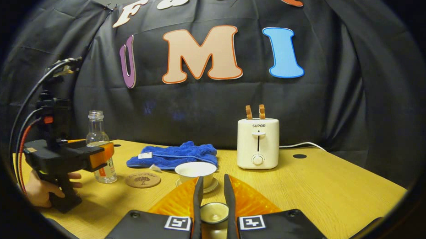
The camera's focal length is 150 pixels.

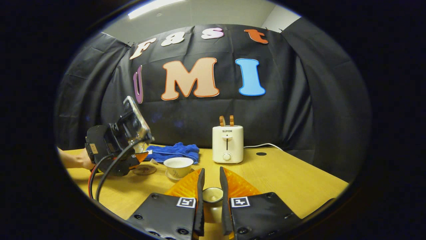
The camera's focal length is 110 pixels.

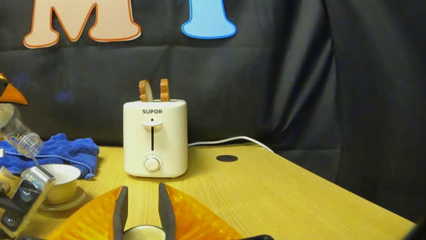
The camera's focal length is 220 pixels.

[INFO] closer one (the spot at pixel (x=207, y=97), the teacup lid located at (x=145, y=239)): The teacup lid located at (x=145, y=239).
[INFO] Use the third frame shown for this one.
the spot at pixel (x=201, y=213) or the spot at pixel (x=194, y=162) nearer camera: The spot at pixel (x=201, y=213).
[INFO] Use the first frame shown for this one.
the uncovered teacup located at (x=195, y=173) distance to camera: 12 inches.
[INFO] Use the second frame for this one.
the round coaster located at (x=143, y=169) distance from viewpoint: 11 inches.
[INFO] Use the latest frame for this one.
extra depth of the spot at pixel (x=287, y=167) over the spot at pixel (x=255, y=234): 9 inches.
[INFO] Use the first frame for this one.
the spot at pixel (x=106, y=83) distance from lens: 30 inches.
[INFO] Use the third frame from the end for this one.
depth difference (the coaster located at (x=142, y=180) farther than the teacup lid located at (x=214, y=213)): 9 inches.
